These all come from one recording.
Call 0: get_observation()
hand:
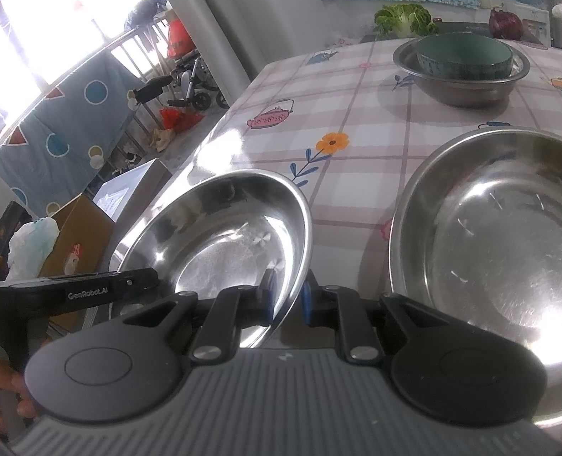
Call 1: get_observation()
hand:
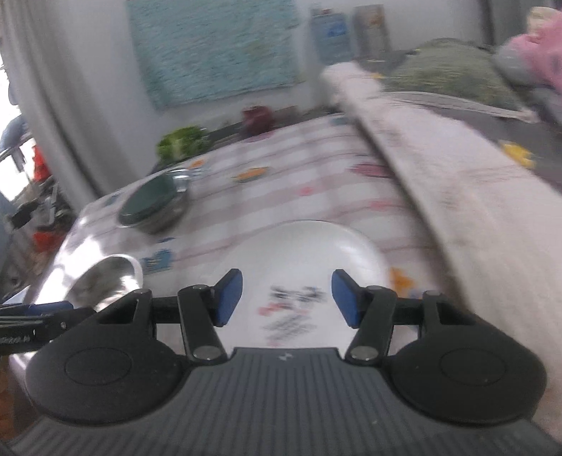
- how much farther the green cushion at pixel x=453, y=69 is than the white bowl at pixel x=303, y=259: 87 mm
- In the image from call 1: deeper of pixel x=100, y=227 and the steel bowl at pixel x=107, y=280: Pixel x=100, y=227
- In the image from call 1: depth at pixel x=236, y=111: 2051 mm
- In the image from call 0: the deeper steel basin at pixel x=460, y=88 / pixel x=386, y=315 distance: 230 mm
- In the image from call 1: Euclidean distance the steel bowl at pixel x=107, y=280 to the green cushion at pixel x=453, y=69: 701 mm
